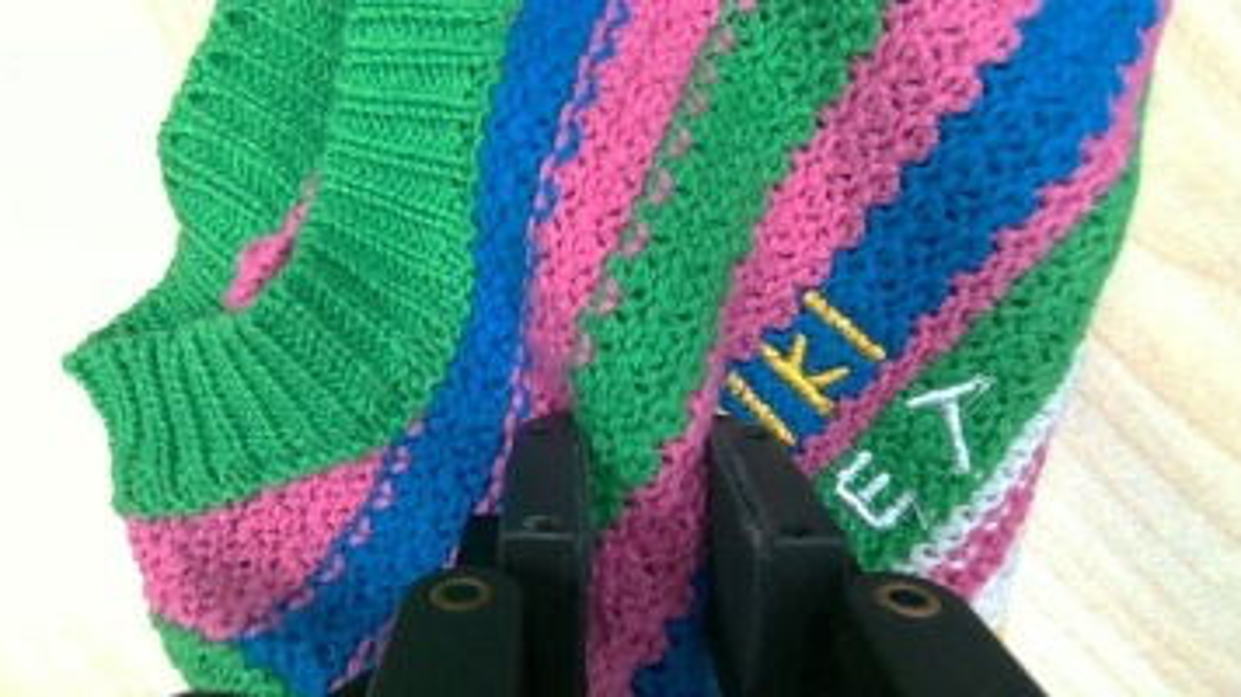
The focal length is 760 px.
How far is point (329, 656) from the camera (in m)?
0.09
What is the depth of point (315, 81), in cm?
9.4
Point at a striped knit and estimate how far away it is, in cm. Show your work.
Position in the image: (643, 214)
Edges: (102, 416), (1057, 416)
Size in the image = 1057 - 102 = 955 px
Actual size ≈ 11.2 cm
Distance = focal length × actual size / size in the image = 760 × 11.2 / 955 = 8.9 cm
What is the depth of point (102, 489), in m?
0.11
